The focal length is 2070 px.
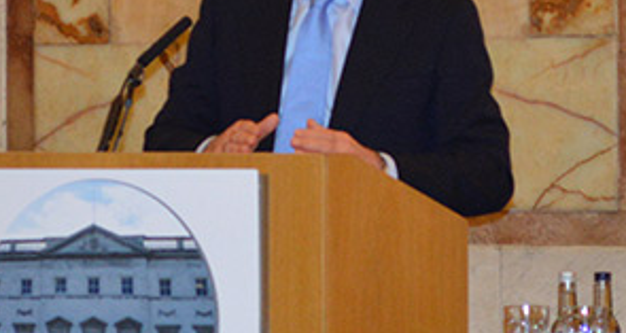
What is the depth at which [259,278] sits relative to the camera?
3.14 metres

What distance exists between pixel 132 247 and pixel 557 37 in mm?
3803

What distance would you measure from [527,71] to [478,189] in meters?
2.98

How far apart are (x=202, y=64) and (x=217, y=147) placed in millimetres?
694

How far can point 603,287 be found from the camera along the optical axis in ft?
15.7

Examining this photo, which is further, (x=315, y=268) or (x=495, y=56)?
(x=495, y=56)

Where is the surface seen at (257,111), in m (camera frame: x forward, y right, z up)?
(4.22, -0.11, 0.11)

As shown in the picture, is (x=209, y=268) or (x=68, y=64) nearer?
(x=209, y=268)

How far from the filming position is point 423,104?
161 inches

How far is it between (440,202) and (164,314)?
82 centimetres

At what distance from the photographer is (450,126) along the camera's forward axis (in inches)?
160

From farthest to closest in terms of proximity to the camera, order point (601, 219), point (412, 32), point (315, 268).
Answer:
point (601, 219)
point (412, 32)
point (315, 268)

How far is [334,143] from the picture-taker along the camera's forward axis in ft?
11.4

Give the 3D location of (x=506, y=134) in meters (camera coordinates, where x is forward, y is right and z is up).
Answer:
(4.09, 0.38, 0.06)

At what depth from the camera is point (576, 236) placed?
6.70 metres

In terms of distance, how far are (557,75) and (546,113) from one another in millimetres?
129

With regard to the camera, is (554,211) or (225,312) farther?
(554,211)

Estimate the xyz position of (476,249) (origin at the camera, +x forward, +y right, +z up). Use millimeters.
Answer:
(6799, 533, -270)

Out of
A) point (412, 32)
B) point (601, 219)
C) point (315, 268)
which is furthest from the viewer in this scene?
point (601, 219)

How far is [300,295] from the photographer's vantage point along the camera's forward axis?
3.14 metres

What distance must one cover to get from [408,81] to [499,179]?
0.91ft

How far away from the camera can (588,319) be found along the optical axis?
15.1 feet

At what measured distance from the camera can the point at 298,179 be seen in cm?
316
